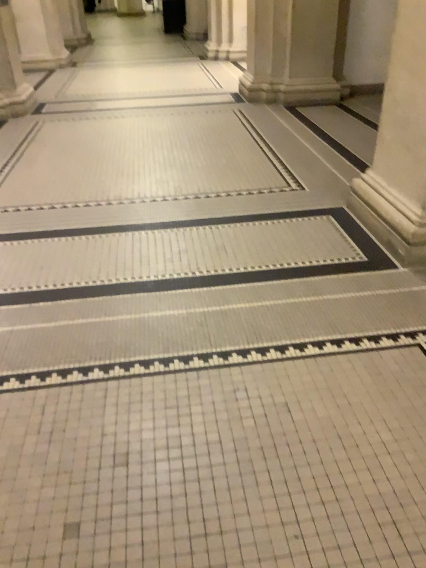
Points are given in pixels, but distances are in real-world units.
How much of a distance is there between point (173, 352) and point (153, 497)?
65 centimetres

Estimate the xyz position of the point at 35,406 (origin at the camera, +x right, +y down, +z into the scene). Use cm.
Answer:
(-65, 47, 174)

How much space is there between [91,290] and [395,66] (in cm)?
201

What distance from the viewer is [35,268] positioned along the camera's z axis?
8.55 ft

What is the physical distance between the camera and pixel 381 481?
143cm

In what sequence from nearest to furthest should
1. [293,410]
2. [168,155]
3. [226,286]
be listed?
1. [293,410]
2. [226,286]
3. [168,155]

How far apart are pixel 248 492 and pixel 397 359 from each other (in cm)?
85

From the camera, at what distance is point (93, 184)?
12.2ft

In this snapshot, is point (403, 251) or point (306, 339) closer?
point (306, 339)

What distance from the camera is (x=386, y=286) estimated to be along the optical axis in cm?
235

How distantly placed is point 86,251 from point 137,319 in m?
0.78

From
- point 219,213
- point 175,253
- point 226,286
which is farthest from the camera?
point 219,213

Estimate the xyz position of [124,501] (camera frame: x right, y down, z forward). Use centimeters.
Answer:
(-26, 66, 140)

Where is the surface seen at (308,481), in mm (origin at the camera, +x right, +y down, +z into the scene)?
(292, 617, 1443)

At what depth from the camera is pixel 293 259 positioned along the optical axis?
102 inches

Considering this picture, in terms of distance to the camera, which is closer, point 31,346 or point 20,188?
point 31,346

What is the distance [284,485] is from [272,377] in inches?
18.4

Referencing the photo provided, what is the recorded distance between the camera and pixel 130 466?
1510 mm

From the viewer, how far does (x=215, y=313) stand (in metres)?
2.20

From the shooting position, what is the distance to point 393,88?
8.52 ft

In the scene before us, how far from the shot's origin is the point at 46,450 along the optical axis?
5.13 feet

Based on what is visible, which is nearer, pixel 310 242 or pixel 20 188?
pixel 310 242

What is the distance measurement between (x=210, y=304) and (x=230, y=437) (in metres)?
0.79
